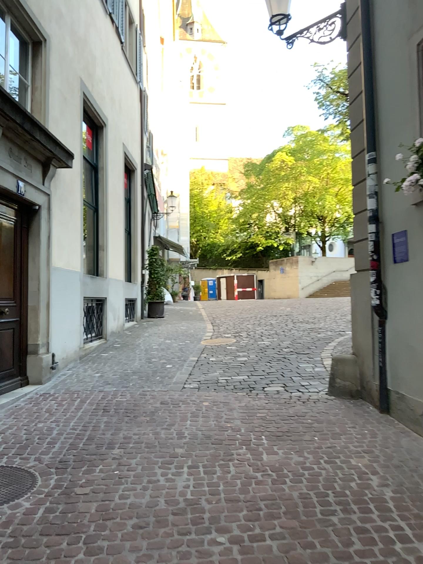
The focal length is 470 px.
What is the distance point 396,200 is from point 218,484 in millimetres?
2961

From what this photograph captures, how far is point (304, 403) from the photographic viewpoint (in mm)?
4992

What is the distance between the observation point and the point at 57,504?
294 cm

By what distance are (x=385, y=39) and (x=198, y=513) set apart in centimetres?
423

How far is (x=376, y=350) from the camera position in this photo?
4750 mm

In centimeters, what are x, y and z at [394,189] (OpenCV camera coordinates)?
(173, -81, 440)

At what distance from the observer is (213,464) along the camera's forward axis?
11.3 ft

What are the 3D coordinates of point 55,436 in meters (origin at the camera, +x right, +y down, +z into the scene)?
(-1.36, 1.41, 4.11)

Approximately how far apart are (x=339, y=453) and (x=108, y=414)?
229 centimetres

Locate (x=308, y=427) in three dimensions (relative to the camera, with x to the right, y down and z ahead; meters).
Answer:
(0.88, 1.36, 4.21)

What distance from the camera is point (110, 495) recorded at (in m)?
3.03

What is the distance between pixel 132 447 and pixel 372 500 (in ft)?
6.23

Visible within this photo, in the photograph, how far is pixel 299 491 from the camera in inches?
119

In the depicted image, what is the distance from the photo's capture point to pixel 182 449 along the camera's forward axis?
3762mm

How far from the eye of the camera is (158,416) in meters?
4.61

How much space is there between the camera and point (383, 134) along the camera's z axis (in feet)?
14.7
